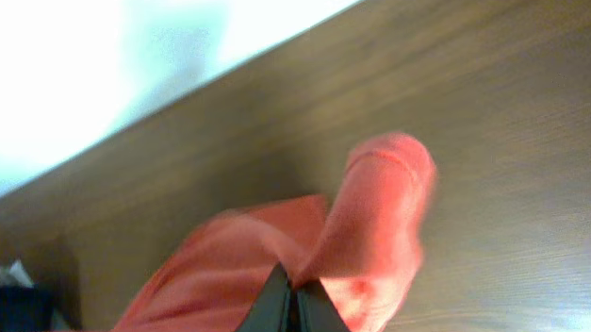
### Camera distance of pixel (177, 116)? Use a full sentence.
From the viewpoint of this photo, pixel (177, 116) is 510 mm away.

### At what distance from the camera does pixel (264, 45) appear? Use a full sentence.
Pixel (264, 45) has a depth from the camera of 444 mm.

### For pixel (412, 77) and pixel (93, 82), which is farther from the camera? Use a full sentence.
Between pixel (412, 77) and pixel (93, 82), the more distant from the lens is pixel (93, 82).

### What's the depth of pixel (221, 15) in this frame? Use a full sentence.
Pixel (221, 15) appears at a camera distance of 366 mm.

### Give me the depth of pixel (415, 21). Use a full sentence.
Pixel (415, 21) lies at roughly 364 mm from the camera.

### How far into the scene is pixel (95, 92), counting from the camera? Use a full sentence.
Seen from the camera, pixel (95, 92) lies at a depth of 446 mm.

